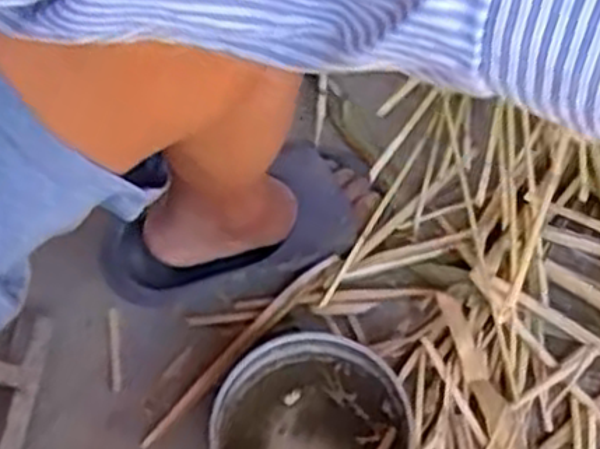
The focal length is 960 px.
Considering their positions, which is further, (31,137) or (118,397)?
(118,397)

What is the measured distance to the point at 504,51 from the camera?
0.959 ft

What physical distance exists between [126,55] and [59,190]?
0.263ft

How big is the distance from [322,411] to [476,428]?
0.438 feet

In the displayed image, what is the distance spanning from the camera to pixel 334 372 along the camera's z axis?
825 mm

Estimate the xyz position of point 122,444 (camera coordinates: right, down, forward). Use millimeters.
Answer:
(-156, 193, 842)

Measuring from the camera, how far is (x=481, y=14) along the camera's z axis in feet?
0.940

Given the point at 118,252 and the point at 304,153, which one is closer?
the point at 118,252

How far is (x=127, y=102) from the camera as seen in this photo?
486 mm

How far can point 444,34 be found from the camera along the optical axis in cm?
29.5

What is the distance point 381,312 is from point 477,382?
108 millimetres

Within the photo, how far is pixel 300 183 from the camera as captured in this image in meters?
0.864

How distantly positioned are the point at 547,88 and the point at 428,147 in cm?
61.5

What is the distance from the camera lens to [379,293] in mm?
873

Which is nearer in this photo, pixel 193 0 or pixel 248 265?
pixel 193 0

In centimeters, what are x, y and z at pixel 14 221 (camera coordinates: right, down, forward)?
(-14.8, -0.1, 50.8)

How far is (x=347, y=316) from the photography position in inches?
34.24

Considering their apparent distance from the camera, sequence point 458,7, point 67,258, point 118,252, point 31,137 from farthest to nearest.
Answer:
1. point 67,258
2. point 118,252
3. point 31,137
4. point 458,7

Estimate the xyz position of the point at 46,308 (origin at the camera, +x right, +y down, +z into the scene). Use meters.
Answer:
(-0.231, 0.077, 0.886)

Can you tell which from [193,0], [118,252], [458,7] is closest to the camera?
[458,7]

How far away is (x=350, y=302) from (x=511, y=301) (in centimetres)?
14.6

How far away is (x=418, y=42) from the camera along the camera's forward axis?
30.4 centimetres

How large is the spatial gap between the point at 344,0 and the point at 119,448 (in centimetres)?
61.2
